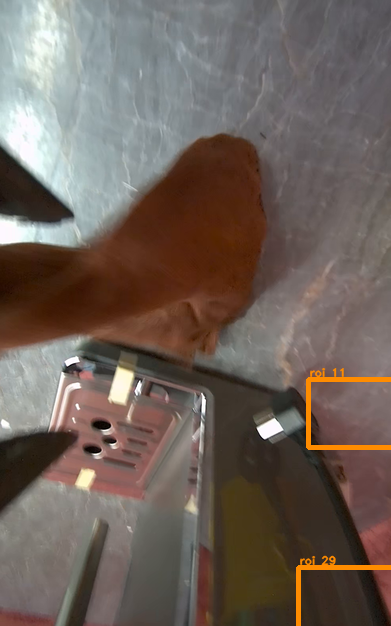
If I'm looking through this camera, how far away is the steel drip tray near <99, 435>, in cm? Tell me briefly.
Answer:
It's roughly 23.9 centimeters from the lens.
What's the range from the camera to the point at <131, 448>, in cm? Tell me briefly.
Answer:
I'd say 24.4 centimeters.
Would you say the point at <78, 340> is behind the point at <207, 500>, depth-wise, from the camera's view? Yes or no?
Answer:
yes
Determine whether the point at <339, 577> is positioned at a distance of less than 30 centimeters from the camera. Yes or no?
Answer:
yes
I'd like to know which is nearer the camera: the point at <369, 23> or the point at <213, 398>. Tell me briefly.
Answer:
The point at <369, 23>, by the look of it.
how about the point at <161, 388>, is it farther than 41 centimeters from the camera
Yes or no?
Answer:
no
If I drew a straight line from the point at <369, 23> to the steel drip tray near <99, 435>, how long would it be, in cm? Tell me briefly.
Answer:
I'd say 31.9 centimeters.
